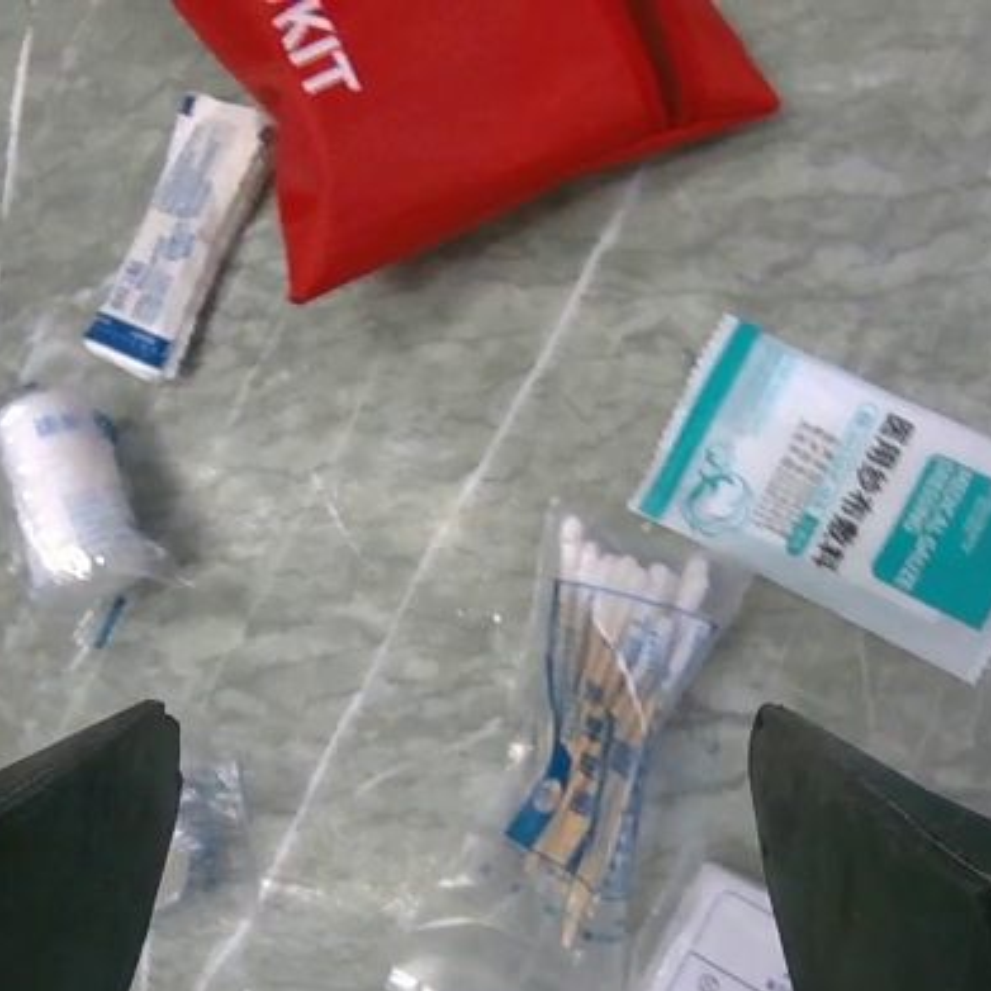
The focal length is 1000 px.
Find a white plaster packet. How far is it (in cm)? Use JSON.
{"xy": [865, 500], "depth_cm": 25.6}
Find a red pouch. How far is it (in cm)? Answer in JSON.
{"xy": [424, 115], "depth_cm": 24.4}
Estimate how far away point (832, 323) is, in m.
0.264
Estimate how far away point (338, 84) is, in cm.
24.2
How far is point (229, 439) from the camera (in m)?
0.294
